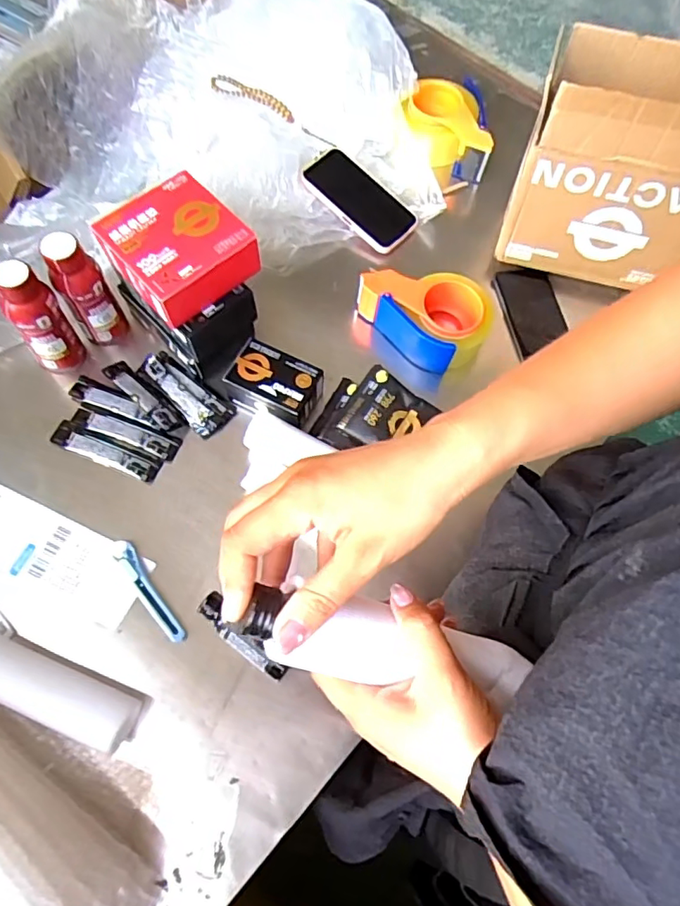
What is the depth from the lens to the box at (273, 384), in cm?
64.8
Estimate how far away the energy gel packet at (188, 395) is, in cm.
66.2
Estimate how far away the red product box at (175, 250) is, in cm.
58.3
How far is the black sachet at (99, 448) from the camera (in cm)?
63.1
